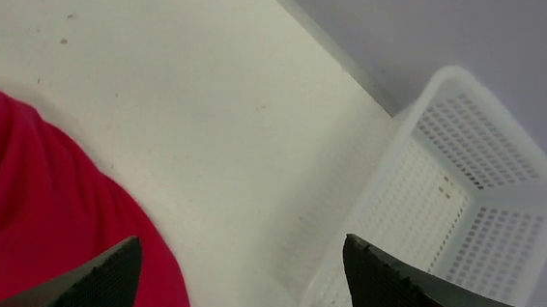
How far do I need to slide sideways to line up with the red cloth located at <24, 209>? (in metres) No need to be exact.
Roughly 0.17 m left.
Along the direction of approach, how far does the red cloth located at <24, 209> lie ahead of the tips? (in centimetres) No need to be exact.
9 cm.
